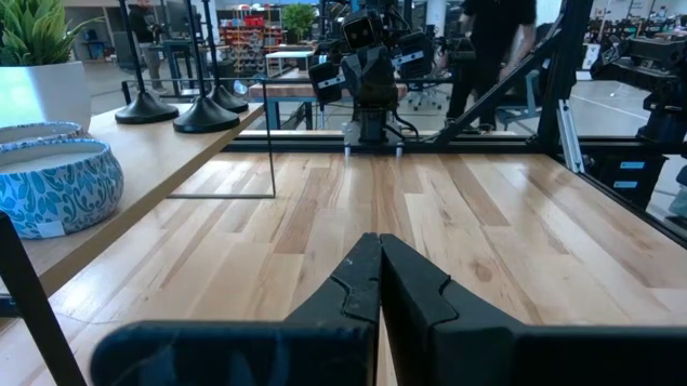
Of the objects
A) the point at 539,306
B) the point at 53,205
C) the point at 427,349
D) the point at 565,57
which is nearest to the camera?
the point at 427,349

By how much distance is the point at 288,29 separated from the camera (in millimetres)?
2637

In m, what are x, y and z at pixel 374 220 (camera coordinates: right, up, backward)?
(0.044, -0.038, -0.494)

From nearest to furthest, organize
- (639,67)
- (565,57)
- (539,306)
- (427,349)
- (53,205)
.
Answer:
(427,349) < (53,205) < (539,306) < (565,57) < (639,67)

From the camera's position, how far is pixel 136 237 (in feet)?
1.516

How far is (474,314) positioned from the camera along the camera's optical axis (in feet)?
0.198

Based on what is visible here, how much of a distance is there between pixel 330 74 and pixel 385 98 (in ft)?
0.578

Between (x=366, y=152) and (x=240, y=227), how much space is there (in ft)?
1.210

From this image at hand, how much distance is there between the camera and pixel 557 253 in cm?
41.1

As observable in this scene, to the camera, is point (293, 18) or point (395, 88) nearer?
point (395, 88)

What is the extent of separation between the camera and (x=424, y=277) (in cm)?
7.6

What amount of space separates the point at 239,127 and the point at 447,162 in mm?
450

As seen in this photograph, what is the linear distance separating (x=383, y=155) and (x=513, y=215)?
323 millimetres

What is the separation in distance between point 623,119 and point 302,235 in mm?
3780

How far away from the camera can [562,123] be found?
27.43 inches

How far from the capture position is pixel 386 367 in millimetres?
276

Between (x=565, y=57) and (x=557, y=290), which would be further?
(x=565, y=57)

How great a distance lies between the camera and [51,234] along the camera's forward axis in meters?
0.168

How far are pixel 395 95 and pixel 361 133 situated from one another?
10.9cm

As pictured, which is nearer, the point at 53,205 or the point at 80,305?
the point at 53,205

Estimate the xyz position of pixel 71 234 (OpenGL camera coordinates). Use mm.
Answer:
(-137, -21, -176)

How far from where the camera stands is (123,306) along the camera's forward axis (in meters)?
0.345

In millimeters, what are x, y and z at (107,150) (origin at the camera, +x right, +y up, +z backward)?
(-129, 23, -191)
